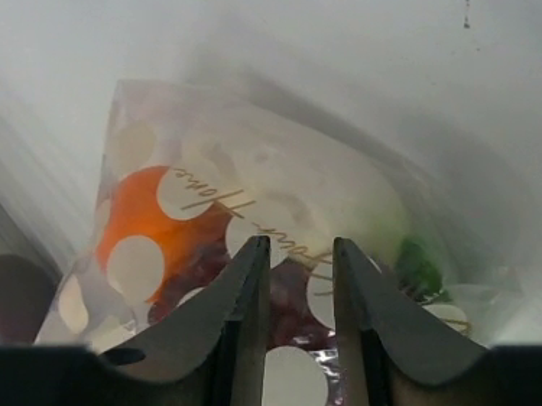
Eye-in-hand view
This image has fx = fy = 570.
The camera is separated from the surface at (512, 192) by 22.9 cm.
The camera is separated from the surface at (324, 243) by 21.7 cm.
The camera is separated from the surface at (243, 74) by 31.8 cm.
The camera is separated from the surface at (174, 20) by 34.9 cm.
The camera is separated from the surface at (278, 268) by 21.6 cm.
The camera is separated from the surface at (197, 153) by 26.1 cm.
